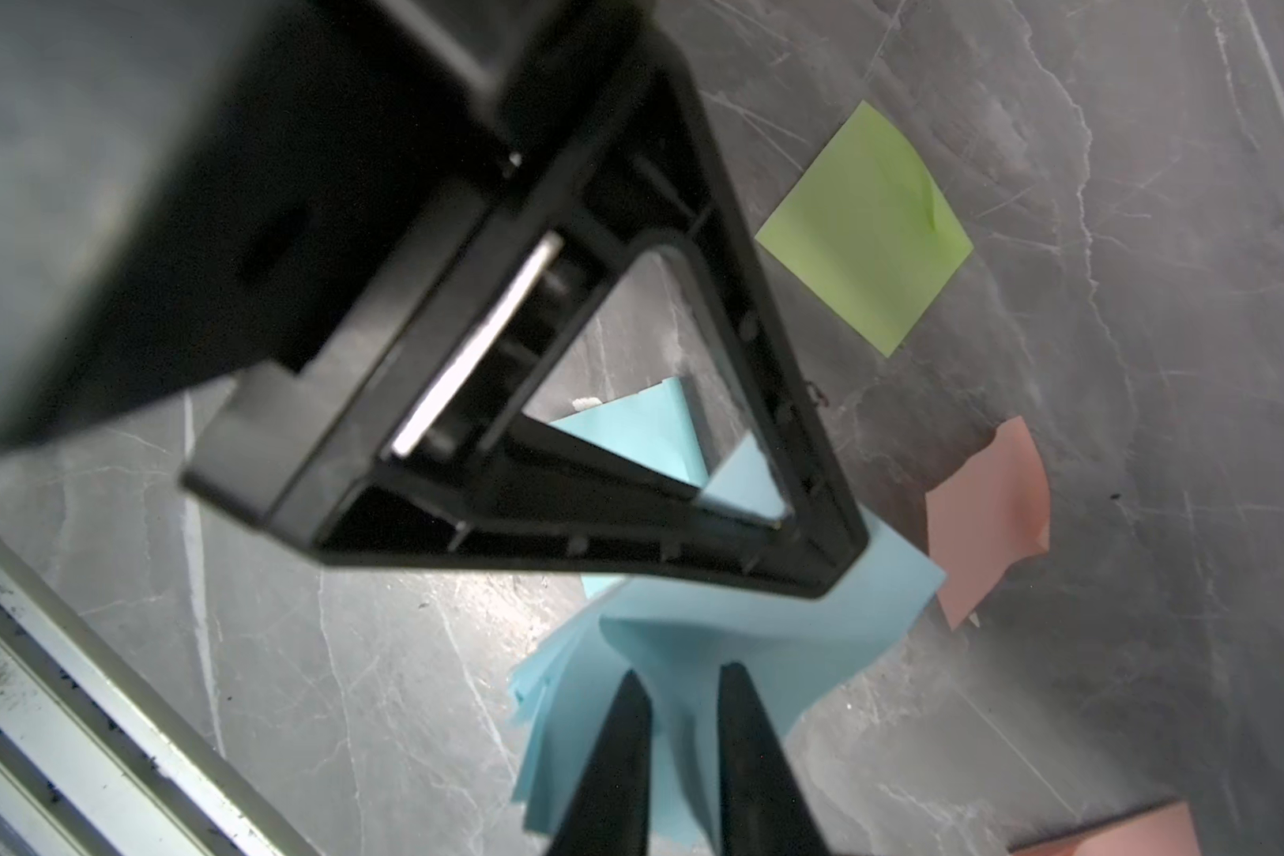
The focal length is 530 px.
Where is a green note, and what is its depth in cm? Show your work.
Location: (866, 230)
Edge pixels: (807, 170), (944, 288)
Size in pixels = √((944 − 807)² + (288 − 170)²) = 181 px
Physical size ≈ 7.5 cm
Distance from the camera = focal length × physical size ÷ size in pixels = 530 × 7.5 ÷ 181 = 22.0 cm
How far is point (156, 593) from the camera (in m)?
0.213
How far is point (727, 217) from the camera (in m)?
0.060
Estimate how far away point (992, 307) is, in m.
0.226
